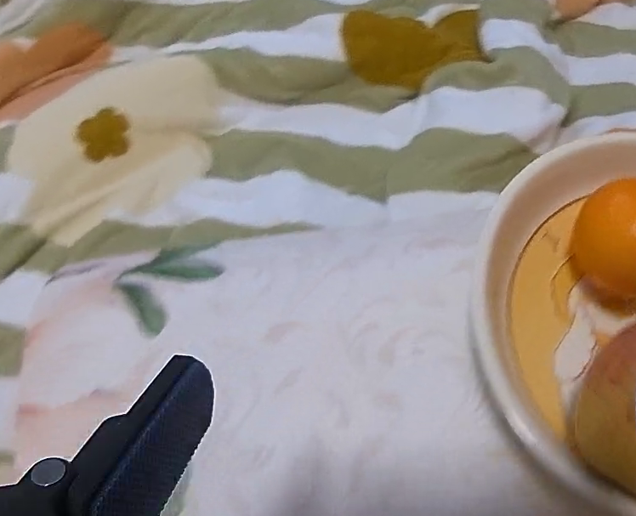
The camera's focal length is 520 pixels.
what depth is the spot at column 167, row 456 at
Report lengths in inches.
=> Roughly 3.7 inches
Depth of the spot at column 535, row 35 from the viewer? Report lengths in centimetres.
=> Roughly 53.9 centimetres
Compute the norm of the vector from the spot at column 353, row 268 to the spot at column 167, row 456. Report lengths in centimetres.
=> Roughly 17.7 centimetres
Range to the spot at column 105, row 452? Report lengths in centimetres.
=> Roughly 8.1 centimetres
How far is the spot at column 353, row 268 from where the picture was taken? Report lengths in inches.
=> Roughly 10.3 inches
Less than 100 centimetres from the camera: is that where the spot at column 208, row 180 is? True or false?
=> True
